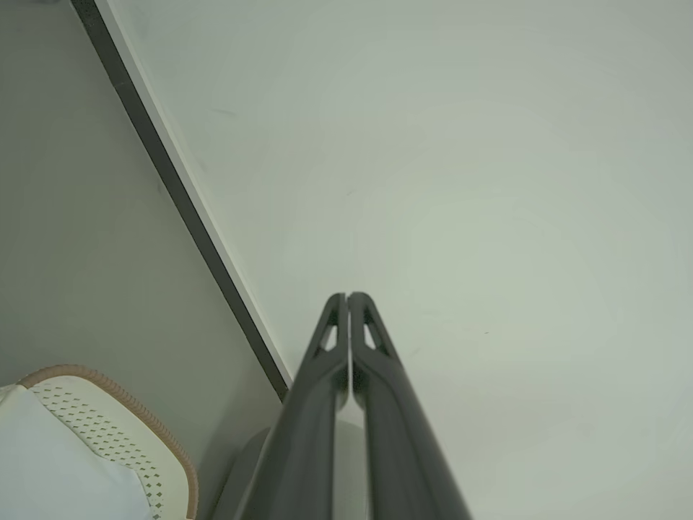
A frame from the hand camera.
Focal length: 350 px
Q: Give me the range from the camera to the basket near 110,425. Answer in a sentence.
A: The camera is 41.1 centimetres from the basket near 110,425.
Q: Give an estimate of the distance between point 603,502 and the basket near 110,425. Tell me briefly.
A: About 141.7 centimetres, straight-line.
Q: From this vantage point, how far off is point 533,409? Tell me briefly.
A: Approximately 91.6 centimetres.
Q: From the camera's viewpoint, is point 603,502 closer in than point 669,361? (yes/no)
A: No.
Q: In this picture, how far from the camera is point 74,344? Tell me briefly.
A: Roughly 48.5 centimetres from the viewpoint.
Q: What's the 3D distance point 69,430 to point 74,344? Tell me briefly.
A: Estimated: 12.7 centimetres.
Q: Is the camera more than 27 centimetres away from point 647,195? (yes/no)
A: Yes.
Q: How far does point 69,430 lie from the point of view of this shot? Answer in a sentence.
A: It's roughly 40.9 centimetres from the lens.
